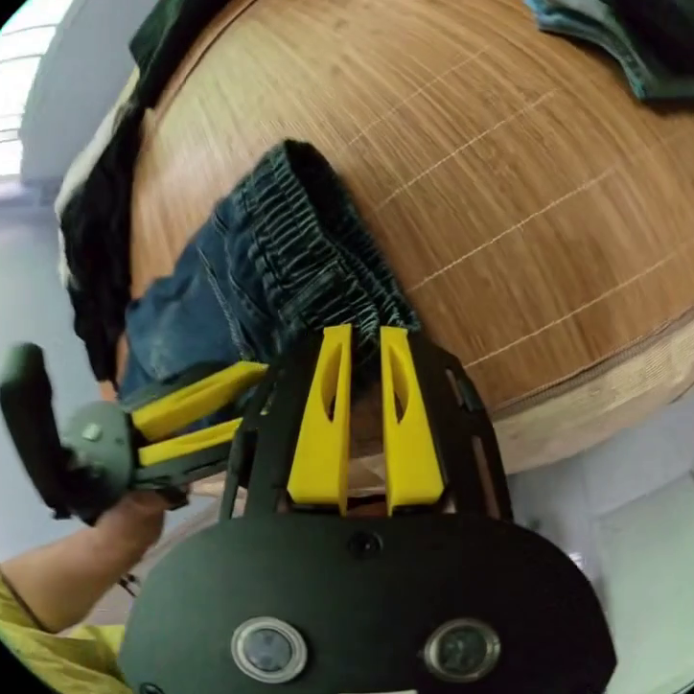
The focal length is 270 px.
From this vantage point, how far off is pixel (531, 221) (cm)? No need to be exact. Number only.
11

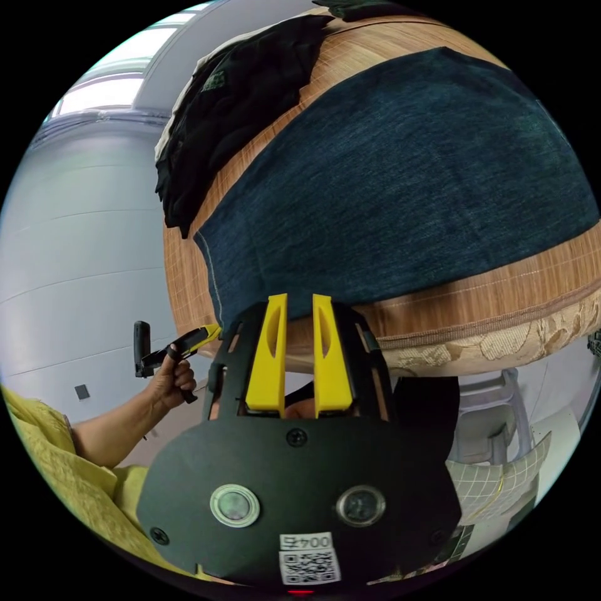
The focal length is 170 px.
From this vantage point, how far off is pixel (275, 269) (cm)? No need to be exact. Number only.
21

